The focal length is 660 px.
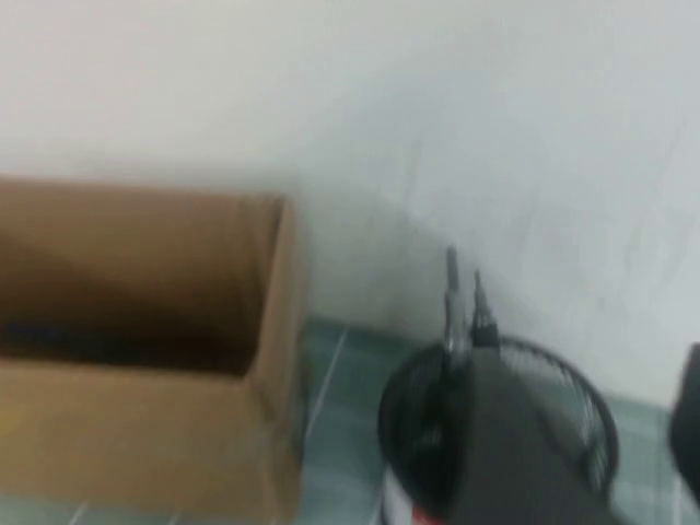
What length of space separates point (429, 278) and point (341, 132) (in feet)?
0.436

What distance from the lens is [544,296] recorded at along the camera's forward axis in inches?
18.86

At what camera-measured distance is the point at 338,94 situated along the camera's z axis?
1.364ft

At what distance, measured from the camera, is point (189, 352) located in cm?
56.8

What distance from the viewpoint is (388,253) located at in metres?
0.489

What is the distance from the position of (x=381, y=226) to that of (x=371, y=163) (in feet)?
0.164

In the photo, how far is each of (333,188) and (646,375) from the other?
10.79 inches

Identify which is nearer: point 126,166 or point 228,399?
point 228,399

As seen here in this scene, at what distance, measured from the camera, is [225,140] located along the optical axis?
46.4 centimetres

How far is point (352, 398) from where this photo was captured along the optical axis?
0.519m

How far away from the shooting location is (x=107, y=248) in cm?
50.1

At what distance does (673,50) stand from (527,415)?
1.049 feet

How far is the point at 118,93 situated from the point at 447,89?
22.8cm

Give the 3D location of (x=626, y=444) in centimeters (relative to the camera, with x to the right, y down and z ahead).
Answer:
(20.2, 12.2, 48.6)

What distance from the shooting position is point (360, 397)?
1.704 ft

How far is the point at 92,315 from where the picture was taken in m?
0.558

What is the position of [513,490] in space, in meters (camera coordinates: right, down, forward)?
(0.018, 0.024, 0.074)

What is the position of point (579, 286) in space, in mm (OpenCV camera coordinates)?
(161, 6, 464)

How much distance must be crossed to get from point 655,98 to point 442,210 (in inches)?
5.76

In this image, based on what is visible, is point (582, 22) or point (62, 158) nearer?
point (582, 22)
